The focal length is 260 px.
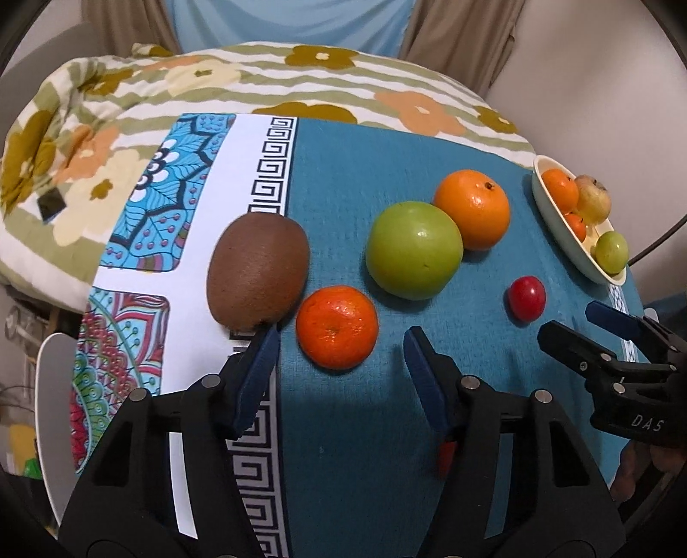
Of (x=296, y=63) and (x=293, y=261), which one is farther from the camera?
(x=296, y=63)

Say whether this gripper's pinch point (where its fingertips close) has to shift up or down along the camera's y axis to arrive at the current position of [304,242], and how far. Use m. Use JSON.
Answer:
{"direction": "up", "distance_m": 0.045}

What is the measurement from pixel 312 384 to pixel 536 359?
0.161 m

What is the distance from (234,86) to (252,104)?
0.469ft

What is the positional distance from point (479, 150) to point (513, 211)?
0.101 metres

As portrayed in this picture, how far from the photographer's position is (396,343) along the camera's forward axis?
0.458 ft

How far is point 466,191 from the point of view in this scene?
0.153m

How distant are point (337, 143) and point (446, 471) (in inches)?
10.13

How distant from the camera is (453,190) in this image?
0.518 ft

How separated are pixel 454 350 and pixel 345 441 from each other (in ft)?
0.270

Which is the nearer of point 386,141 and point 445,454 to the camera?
point 445,454

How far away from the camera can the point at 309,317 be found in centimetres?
11.1

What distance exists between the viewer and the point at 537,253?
20.3 cm

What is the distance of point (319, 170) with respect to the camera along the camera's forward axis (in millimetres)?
197

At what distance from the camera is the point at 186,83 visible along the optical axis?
1.845 ft

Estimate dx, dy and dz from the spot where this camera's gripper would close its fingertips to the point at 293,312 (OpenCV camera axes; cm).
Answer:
(-2.6, -0.8, 0.8)

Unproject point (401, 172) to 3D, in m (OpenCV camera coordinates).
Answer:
(0.051, -0.078, 0.216)

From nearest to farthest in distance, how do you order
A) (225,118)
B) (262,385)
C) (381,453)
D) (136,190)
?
(262,385), (381,453), (136,190), (225,118)

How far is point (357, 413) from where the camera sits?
0.117 metres

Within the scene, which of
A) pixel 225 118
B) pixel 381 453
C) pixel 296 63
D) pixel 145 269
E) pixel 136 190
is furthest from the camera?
pixel 296 63

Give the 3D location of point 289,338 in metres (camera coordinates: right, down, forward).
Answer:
(-0.027, 0.039, 0.131)

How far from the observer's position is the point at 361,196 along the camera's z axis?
19.1 centimetres

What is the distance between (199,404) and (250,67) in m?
0.966

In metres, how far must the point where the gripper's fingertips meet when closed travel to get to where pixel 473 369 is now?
0.086

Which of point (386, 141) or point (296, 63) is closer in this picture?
point (386, 141)

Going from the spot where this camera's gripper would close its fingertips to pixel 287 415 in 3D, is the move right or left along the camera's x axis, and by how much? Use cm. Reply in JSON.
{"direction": "left", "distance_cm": 2.6}

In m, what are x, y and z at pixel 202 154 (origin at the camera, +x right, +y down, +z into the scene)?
(-0.116, -0.090, 0.184)
